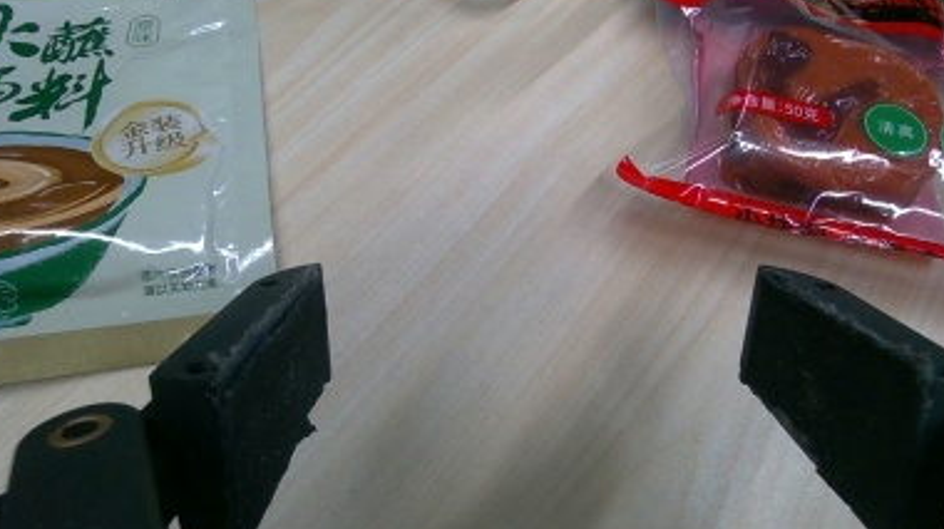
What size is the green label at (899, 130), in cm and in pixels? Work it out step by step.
Physical size ≈ 1.8 cm
Opposite edges: (865, 130), (925, 130)
Size in the image = 925 - 865 = 60 px
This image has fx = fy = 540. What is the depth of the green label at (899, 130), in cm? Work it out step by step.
Distance from the camera = focal length · physical size / size in the image = 540 · 1.8 / 60 = 16.2 cm
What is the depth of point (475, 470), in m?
0.124
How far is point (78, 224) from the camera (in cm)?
13.5
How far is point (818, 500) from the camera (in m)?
0.124
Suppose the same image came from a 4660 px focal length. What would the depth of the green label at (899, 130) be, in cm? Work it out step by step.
Distance from the camera = focal length · physical size / size in the image = 4660 · 1.8 / 60 = 139.8 cm
